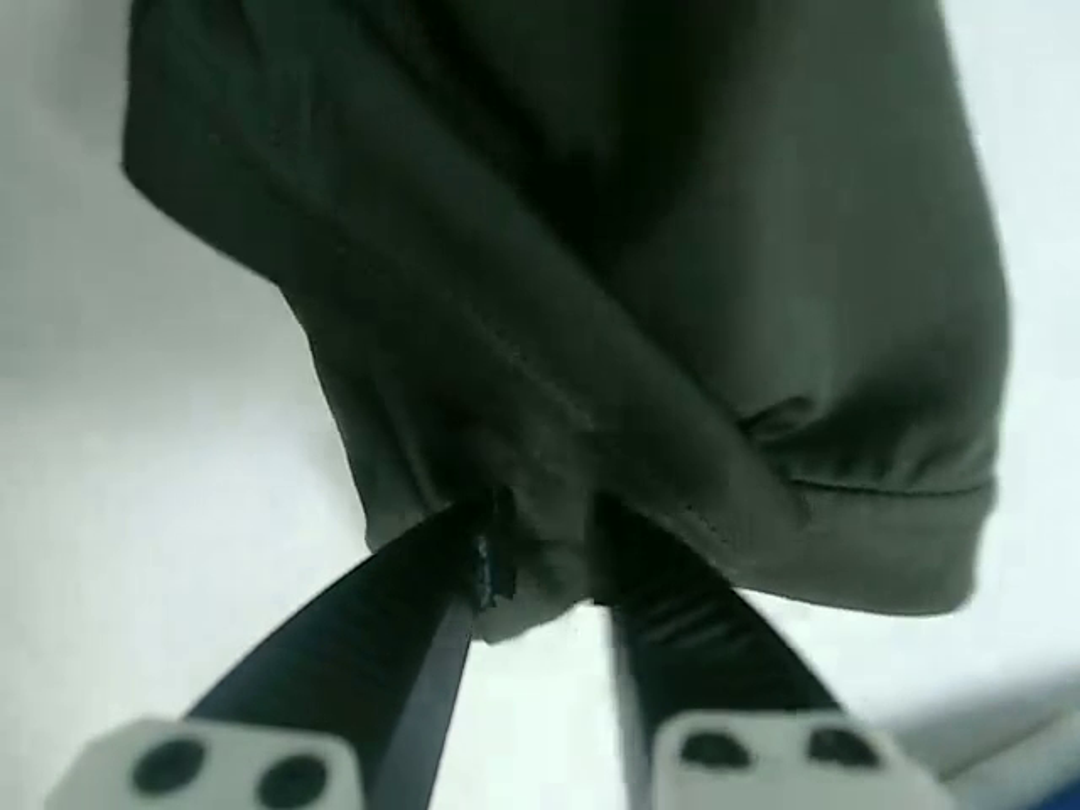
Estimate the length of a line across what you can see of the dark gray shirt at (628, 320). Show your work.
Real size ~ 13.0 cm
Endpoints: (299, 320), (1008, 320)
Size in pixels = 1008 - 299 = 709 px
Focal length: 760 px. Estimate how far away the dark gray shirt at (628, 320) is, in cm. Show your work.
Distance = focal length * real size / size in pixels = 760 * 13.0 / 709 = 13.9 cm
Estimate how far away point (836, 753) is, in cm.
7.4
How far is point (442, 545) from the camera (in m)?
0.119
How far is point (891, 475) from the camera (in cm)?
14.6
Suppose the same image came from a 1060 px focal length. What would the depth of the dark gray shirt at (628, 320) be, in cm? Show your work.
Distance = focal length * real size / size in pixels = 1060 * 13.0 / 709 = 19.4 cm
